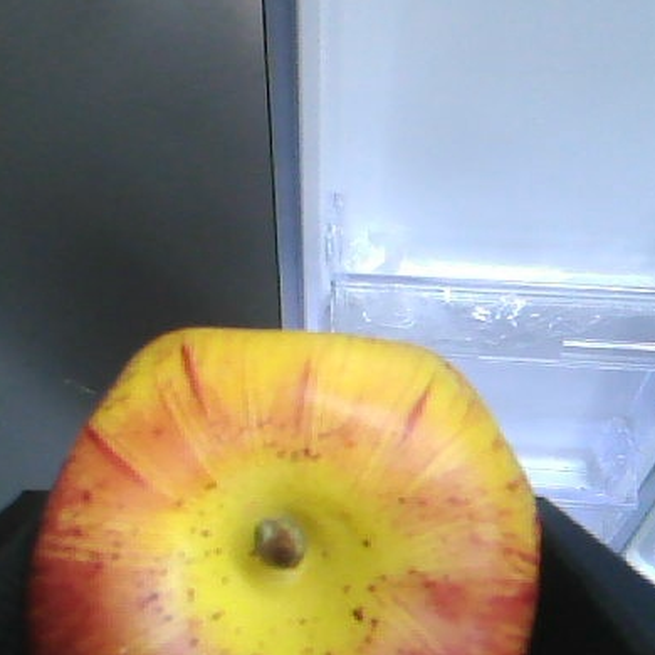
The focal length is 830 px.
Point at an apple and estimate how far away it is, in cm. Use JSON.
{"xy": [288, 550], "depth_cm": 9.4}
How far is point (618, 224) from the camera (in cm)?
59.7
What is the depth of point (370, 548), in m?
0.095
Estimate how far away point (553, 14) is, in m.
0.477
